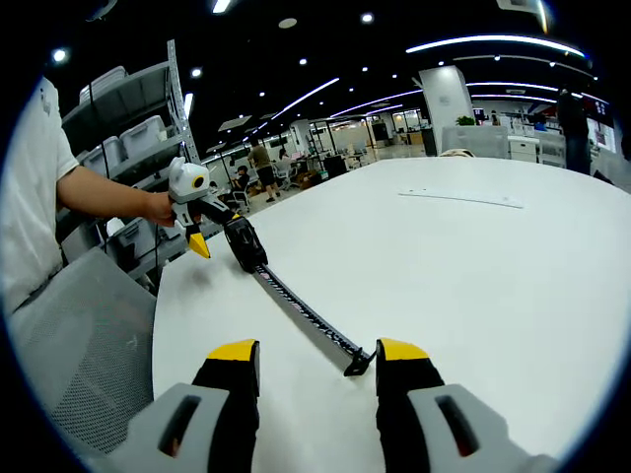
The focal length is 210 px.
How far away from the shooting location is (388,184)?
1.873ft

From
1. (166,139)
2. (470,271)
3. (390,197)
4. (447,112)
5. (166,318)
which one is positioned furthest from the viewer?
(447,112)

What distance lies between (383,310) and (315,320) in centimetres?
6.4

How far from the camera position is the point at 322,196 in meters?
0.65

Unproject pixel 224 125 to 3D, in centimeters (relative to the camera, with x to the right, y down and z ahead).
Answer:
(-254.2, -318.8, 454.9)

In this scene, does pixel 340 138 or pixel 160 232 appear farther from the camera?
pixel 340 138

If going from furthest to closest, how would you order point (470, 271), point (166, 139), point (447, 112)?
point (447, 112), point (166, 139), point (470, 271)

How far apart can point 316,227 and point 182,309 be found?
0.30m

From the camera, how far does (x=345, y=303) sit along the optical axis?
210 mm

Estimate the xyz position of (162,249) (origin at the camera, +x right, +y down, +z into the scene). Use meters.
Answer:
(-0.876, 0.033, 0.930)

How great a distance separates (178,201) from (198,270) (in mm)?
163

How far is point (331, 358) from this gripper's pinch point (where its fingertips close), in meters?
0.04

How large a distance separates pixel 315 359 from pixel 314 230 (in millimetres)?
287

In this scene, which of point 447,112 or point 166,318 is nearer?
point 166,318

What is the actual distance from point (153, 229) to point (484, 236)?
1.50 m

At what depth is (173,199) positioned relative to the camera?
1.082 ft

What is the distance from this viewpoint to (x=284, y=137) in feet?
17.84

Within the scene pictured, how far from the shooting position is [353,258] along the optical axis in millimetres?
281

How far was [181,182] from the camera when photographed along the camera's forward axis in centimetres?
30.8

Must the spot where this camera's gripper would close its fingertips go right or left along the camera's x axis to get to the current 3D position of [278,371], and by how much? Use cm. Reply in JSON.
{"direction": "left", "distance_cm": 3.9}

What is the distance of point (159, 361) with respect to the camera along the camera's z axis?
17.9 cm

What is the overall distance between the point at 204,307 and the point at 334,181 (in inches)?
27.73

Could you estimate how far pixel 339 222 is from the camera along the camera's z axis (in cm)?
41.3

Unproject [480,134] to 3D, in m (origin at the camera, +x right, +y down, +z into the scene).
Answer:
(0.890, -0.603, 0.768)

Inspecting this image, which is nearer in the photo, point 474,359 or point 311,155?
point 474,359

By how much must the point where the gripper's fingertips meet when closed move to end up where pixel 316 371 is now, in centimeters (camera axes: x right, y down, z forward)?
(-0.5, 4.0, 2.0)

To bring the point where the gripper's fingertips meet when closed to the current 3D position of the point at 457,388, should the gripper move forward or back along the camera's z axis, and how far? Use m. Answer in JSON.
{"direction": "back", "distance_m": 0.080}
